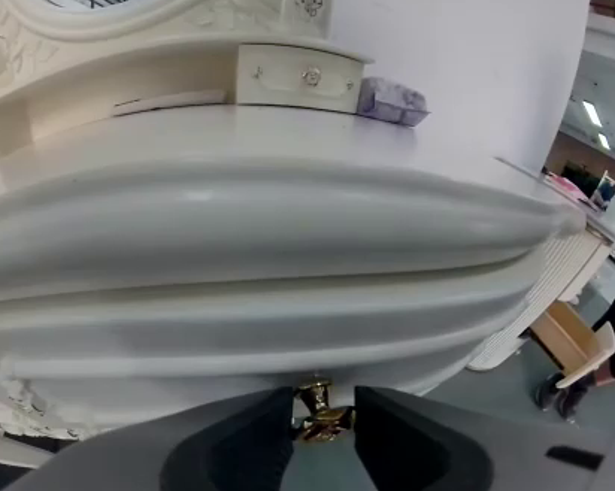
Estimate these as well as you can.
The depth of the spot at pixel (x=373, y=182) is 5.8cm.
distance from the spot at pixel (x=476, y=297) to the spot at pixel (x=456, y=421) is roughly 5.0cm
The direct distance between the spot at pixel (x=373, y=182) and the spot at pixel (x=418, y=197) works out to 1.5cm.
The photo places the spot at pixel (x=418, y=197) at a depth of 6.2cm.
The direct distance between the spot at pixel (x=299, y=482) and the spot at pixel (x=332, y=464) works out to 10.1cm.
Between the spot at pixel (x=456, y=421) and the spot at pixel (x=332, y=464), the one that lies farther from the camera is the spot at pixel (x=332, y=464).
